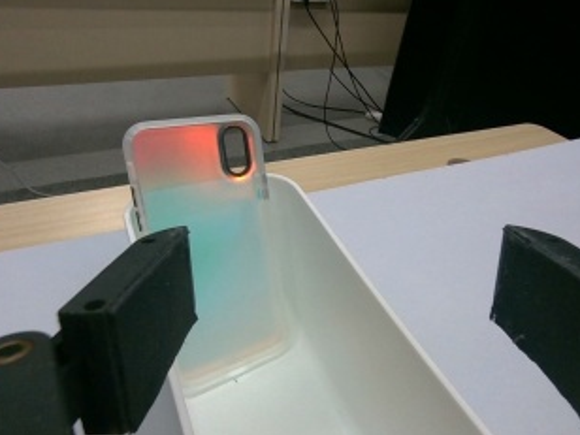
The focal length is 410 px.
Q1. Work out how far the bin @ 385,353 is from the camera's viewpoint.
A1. 17.8cm

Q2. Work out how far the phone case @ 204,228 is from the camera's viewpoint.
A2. 24.3cm

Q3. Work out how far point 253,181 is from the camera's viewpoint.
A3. 24.4cm

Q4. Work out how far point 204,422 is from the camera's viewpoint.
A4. 21.7cm

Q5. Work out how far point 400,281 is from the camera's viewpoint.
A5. 32.8cm

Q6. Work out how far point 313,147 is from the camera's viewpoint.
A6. 179.2cm

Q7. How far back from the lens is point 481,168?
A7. 49.8cm

